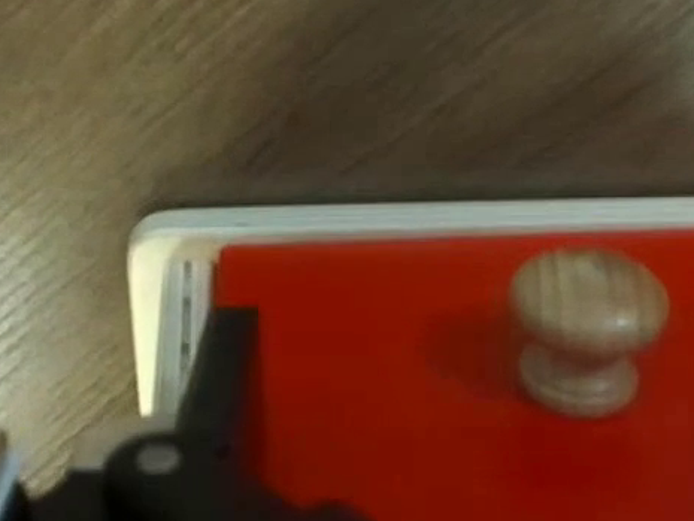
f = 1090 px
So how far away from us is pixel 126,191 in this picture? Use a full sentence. Along the camera's viewing axis, pixel 126,191 is 8.3 in out.
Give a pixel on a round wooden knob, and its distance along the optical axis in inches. 587,323, 6.1 in
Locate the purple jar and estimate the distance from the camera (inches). I don't see a purple jar.
